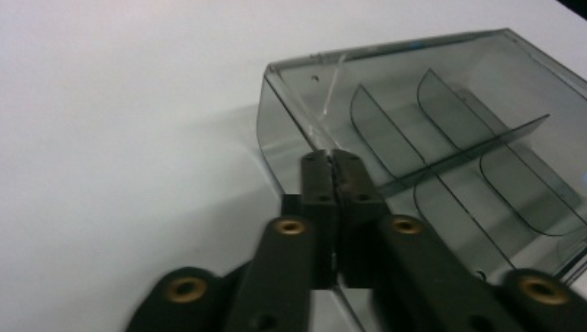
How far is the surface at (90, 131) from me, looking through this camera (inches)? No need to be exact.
about 6 in
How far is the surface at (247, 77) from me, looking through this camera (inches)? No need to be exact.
about 8 in
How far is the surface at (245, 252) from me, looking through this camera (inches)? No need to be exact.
about 5 in
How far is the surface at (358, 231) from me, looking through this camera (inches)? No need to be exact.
about 3 in
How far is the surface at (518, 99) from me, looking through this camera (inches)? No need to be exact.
about 8 in
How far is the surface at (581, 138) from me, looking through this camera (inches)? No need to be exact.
about 8 in
